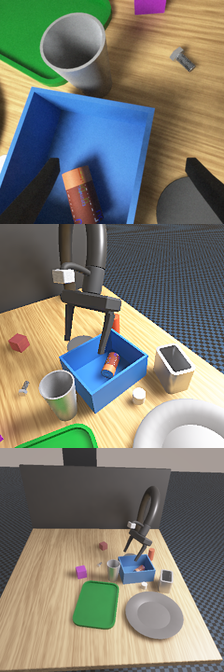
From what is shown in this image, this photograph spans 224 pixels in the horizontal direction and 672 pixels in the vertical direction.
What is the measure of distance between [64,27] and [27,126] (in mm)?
114

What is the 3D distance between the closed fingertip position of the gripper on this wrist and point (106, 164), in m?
0.085

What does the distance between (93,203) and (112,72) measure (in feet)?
0.585

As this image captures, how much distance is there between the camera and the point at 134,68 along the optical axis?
0.876 ft

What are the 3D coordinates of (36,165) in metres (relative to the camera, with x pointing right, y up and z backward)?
(-0.096, -0.069, -0.228)

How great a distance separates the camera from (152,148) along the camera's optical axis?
23.3 cm

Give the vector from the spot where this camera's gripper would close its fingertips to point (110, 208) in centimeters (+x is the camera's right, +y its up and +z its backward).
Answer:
(-1.1, -7.2, -6.6)

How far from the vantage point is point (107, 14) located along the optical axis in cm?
28.7

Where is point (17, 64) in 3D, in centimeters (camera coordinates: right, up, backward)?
(-15.3, 7.7, -29.0)

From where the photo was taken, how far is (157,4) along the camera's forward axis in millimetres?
271

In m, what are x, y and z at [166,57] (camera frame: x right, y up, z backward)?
(0.080, 0.080, -0.264)

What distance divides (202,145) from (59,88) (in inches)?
8.48

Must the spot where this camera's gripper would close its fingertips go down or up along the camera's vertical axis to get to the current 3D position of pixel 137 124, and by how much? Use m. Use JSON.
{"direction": "up", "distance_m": 0.028}

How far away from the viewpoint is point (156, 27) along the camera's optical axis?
0.280 metres

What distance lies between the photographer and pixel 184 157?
0.735ft

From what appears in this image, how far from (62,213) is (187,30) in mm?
307

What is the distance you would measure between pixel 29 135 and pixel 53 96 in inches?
2.09

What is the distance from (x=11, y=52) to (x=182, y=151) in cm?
31.3

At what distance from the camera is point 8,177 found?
182 millimetres

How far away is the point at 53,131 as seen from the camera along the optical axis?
0.252m

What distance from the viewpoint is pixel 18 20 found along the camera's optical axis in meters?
0.326
